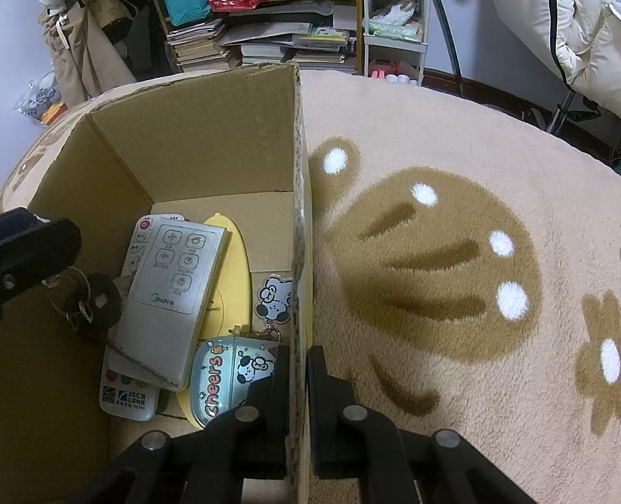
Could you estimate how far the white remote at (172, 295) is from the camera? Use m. It's about 0.162 m away.
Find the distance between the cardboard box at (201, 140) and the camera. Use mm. 178 mm.
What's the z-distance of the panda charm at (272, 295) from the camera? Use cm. Roughly 18.9 cm from the viewpoint.
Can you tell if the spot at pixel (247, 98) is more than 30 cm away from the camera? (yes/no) no
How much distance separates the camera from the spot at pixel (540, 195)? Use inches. 8.8 in or so.
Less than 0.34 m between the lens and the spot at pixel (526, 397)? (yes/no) yes
